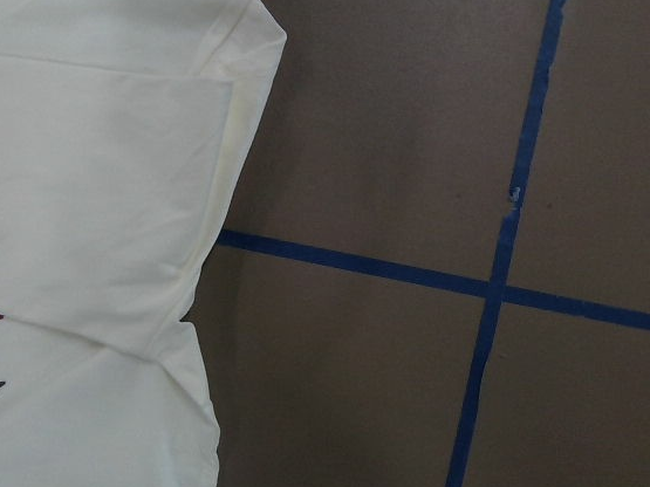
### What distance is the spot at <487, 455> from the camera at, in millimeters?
Estimated at 332 mm.

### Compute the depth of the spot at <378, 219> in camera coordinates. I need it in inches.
Estimated at 12.9 in.

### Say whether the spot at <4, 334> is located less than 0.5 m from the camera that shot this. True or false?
True

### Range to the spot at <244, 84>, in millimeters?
Somewhere near 318 mm.

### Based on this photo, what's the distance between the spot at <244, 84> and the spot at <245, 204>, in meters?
Approximately 0.070 m.

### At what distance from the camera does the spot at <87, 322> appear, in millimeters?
Somewhere near 316 mm.

